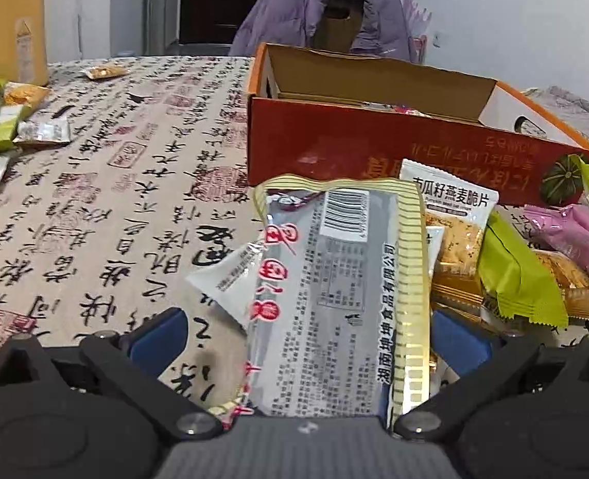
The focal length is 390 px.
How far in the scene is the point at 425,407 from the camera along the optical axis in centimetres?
6.5

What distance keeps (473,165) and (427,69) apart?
8.94 inches

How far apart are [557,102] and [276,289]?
89.0 centimetres

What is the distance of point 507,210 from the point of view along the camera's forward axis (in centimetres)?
30.0

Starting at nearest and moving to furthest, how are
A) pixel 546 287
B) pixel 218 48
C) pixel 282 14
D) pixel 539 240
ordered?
pixel 546 287
pixel 539 240
pixel 282 14
pixel 218 48

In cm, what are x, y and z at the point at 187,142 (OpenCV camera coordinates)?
(-10.0, -8.9, 33.9)

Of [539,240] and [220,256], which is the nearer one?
[220,256]

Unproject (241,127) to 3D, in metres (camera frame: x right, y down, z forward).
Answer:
(-0.054, -0.112, 0.375)

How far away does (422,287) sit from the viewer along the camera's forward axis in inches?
5.90

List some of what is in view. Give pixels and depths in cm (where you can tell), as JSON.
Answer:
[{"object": "silver barcode packet", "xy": [338, 286], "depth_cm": 14.9}, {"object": "oat-crisp pack", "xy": [454, 214], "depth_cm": 21.3}, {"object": "yellow bottle", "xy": [4, 2]}]

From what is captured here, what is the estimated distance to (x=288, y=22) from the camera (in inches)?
41.69

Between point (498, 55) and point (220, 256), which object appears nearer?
point (220, 256)

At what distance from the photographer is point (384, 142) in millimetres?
264

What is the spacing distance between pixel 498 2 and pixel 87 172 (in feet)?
5.190

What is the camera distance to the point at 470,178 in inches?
11.32

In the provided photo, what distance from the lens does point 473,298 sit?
18.5 centimetres

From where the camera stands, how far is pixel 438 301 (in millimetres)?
190

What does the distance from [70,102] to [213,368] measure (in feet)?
1.365
